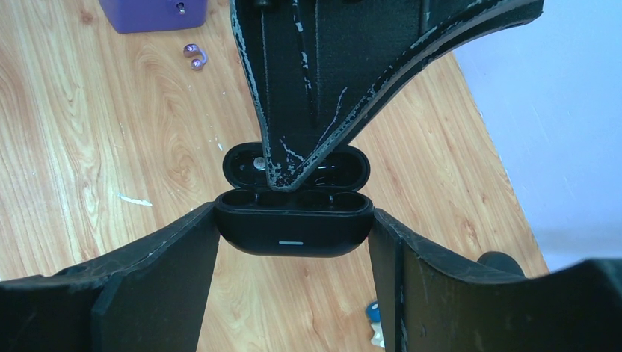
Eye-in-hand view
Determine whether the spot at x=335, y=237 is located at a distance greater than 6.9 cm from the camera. yes
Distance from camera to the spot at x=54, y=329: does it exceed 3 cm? yes
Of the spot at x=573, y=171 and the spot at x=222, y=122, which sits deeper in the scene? spot at x=573, y=171
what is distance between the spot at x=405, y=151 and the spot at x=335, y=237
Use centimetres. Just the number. 39.8
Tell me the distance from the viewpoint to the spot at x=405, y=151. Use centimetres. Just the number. 49.7
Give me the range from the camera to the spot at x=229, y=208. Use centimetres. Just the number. 12.7
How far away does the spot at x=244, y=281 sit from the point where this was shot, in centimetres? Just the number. 34.3
